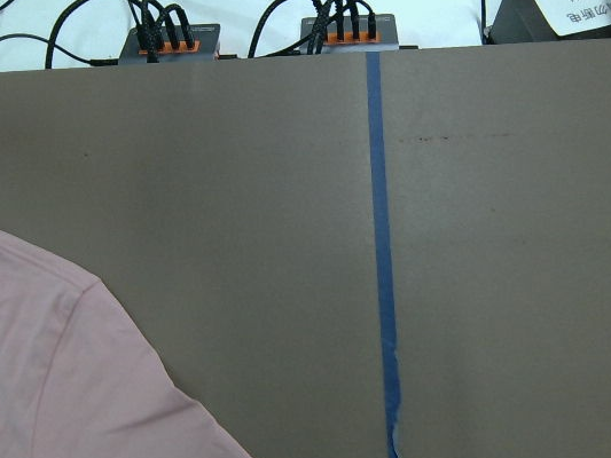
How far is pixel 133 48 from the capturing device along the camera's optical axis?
50.6cm

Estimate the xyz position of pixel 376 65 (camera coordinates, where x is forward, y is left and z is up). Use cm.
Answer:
(40.1, -5.4, 12.4)

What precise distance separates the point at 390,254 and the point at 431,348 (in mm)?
65

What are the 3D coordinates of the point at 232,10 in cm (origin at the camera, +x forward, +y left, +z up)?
(56.1, 7.8, 23.1)

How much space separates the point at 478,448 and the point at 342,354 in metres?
0.095

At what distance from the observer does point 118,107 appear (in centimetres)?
40.3

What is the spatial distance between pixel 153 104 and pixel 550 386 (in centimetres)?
33.4

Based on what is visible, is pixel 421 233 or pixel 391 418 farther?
pixel 421 233

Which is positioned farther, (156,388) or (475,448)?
(156,388)

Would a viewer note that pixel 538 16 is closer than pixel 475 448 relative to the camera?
No

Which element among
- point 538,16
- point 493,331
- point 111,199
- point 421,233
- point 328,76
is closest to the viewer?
point 493,331

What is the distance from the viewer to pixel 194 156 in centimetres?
38.5

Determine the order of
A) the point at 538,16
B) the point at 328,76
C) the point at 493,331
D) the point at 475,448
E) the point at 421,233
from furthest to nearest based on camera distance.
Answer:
the point at 538,16 > the point at 328,76 > the point at 421,233 > the point at 493,331 > the point at 475,448

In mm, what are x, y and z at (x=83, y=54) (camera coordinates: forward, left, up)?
(557, 233, 183)

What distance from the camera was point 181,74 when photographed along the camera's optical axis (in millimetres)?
409

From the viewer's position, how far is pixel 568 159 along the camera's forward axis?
36.6 centimetres

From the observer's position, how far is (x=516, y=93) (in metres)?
0.386

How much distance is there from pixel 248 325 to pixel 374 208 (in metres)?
0.115

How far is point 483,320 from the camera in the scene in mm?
332

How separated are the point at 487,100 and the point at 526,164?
0.186ft

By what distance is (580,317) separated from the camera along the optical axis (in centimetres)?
32.8

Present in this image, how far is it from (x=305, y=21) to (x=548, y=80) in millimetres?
245

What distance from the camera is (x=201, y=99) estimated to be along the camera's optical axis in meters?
0.401
